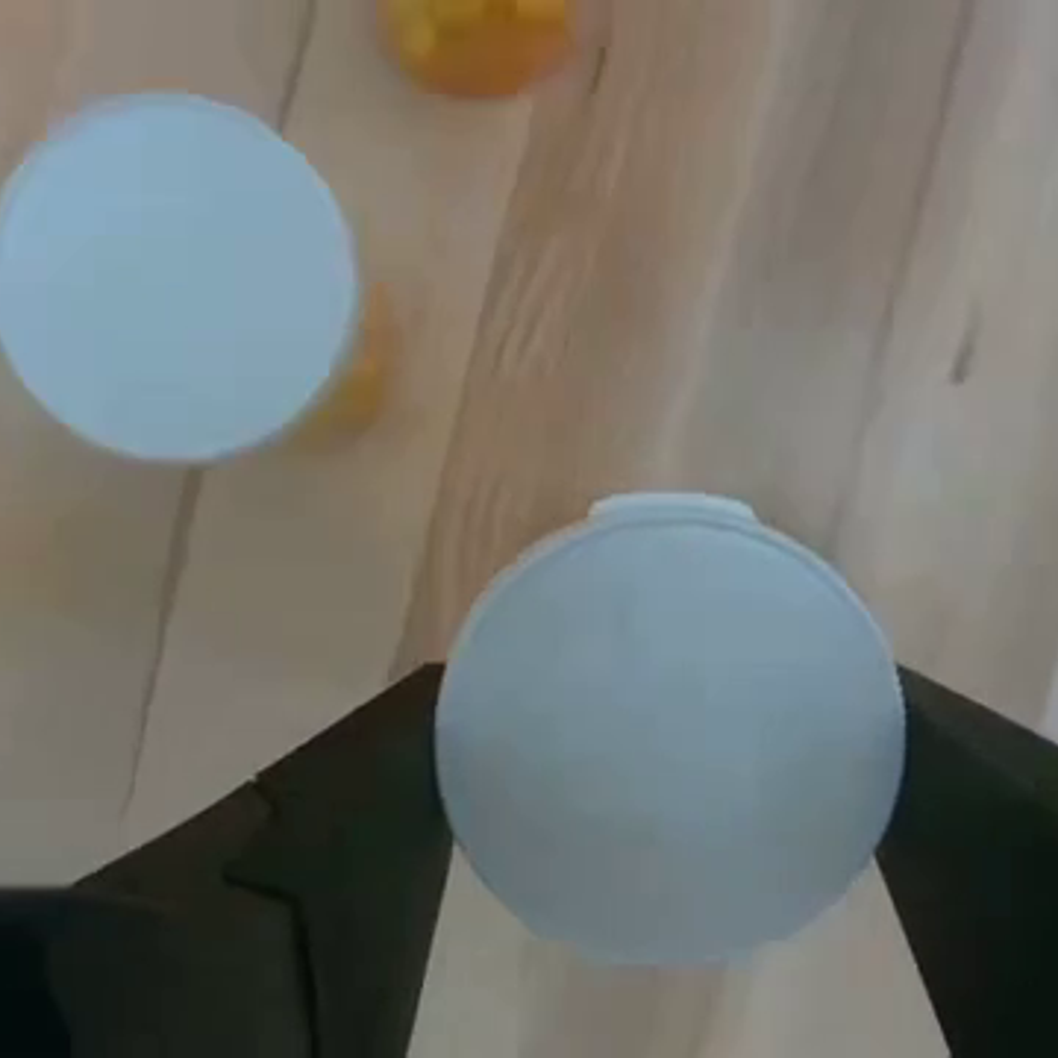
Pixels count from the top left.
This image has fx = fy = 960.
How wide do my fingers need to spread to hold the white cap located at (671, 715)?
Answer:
4.4 centimetres
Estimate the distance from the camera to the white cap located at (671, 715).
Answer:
8.8 centimetres
